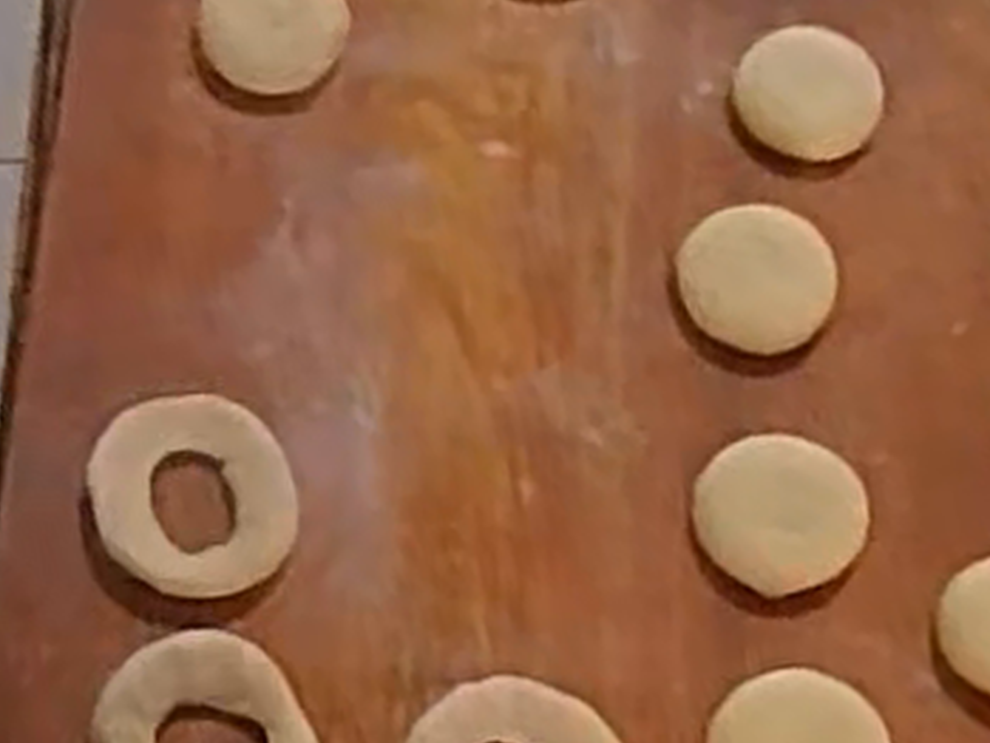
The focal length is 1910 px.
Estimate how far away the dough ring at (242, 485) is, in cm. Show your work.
Endpoints: (85, 498), (298, 498)
Physical size ≈ 6.4 cm
Size in the image = 298 − 85 = 213 px
Depth = focal length × physical size / size in the image = 1910 × 6.4 / 213 = 57.4 cm
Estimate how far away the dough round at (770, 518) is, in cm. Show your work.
Endpoints: (690, 518), (871, 518)
Physical size ≈ 5.4 cm
Size in the image = 871 − 690 = 181 px
Depth = focal length × physical size / size in the image = 1910 × 5.4 / 181 = 57.0 cm
